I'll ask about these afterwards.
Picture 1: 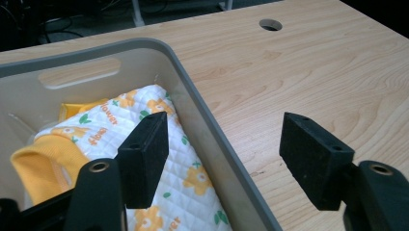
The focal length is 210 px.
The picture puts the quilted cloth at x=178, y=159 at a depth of 20.5 cm.
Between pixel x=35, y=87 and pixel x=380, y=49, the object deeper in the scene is pixel x=380, y=49.
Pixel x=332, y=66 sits 36.9 cm from the camera.
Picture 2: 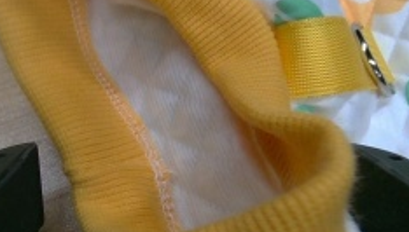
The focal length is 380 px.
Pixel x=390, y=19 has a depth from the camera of 12.9 cm.
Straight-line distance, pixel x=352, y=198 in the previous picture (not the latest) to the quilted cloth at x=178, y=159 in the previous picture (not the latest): 15.8 cm.
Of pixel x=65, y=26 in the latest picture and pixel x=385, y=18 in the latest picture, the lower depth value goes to pixel x=65, y=26 in the latest picture.
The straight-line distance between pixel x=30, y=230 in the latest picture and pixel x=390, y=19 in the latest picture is 12.2 cm.
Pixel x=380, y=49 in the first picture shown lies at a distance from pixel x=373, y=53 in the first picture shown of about 2.6 cm.
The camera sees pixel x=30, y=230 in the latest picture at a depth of 7.9 cm.
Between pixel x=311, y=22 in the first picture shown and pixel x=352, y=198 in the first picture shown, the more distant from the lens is pixel x=311, y=22 in the first picture shown.
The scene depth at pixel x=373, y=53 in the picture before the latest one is 40.1 cm.
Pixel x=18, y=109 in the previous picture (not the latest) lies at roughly 22.1 cm from the camera.
